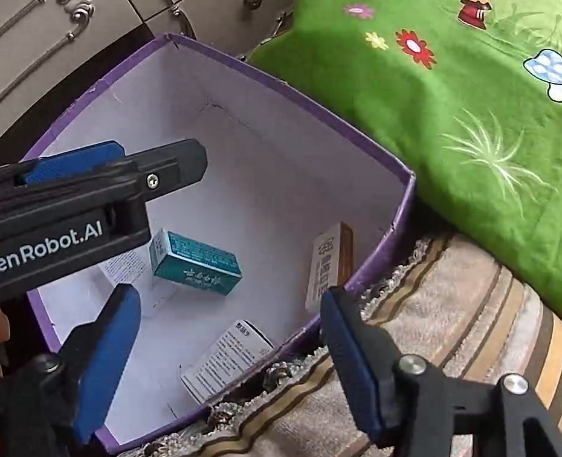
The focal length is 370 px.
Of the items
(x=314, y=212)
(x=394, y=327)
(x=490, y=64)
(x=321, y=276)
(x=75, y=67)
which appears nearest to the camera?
(x=394, y=327)

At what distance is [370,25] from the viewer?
22.9 centimetres

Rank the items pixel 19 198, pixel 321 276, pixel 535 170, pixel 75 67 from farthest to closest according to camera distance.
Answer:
1. pixel 75 67
2. pixel 321 276
3. pixel 535 170
4. pixel 19 198

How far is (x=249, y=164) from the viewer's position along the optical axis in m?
0.371

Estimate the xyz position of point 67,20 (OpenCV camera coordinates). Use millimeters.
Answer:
(-239, -236, 323)

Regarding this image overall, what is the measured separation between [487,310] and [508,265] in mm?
45

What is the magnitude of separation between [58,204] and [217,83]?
0.309m

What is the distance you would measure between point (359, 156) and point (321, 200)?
0.098m

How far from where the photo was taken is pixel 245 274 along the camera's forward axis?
31.8cm

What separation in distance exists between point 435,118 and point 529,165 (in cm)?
6.7

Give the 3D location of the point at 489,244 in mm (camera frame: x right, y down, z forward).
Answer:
(113, 11, 178)

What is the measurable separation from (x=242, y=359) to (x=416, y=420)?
0.205 meters

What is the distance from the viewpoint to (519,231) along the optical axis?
170mm

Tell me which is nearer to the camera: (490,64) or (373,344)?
(373,344)

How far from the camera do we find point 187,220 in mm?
360

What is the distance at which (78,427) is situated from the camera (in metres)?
0.060

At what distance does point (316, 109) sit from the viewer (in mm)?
240

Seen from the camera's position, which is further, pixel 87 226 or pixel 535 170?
pixel 535 170

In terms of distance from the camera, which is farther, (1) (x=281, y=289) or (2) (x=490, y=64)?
(1) (x=281, y=289)

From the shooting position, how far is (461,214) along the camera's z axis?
18.8 cm

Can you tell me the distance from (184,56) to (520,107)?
32.1cm

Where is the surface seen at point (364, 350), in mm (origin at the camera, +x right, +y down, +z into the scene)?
(21, 30, 87)

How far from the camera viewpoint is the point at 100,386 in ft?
0.252
